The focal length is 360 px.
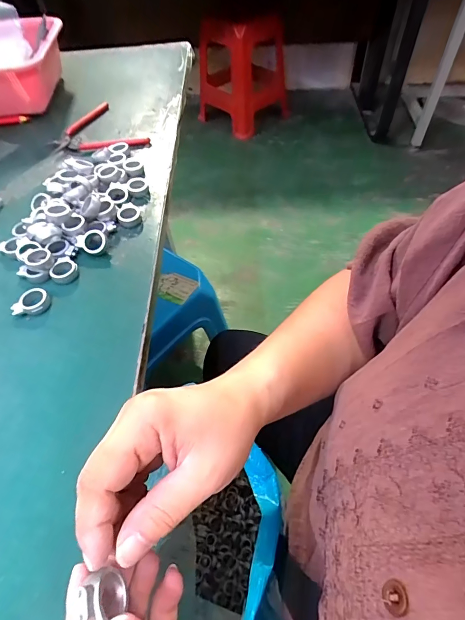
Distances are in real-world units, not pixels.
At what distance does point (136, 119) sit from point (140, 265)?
0.306 m

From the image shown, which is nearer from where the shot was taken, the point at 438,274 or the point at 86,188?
the point at 438,274

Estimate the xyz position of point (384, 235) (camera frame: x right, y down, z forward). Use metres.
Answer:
(0.138, -0.067, 0.328)

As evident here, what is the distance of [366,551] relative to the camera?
0.593ft

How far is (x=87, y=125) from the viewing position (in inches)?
21.93

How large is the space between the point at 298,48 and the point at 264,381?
206.3cm

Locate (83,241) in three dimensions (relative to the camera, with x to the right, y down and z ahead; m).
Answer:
(-0.156, -0.072, 0.382)

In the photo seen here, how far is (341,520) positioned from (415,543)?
46mm

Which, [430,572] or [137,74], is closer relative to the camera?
[430,572]

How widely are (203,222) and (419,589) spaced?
1.381m

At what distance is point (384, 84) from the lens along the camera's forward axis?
7.040ft

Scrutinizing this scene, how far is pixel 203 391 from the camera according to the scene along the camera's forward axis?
0.205 m

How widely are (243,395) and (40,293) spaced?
243 mm

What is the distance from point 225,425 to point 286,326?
12.7cm

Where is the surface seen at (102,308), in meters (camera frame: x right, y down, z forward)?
(-0.125, -0.002, 0.350)

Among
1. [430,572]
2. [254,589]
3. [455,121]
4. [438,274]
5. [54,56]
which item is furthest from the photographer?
[455,121]

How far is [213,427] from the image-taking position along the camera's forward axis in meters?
0.192

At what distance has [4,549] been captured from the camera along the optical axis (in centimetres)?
23.2

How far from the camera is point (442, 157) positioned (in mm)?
1700

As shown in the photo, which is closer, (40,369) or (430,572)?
(430,572)

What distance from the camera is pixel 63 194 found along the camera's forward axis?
41.7 centimetres

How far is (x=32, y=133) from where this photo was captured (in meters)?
0.548

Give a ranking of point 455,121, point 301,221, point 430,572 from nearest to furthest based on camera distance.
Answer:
point 430,572 < point 301,221 < point 455,121
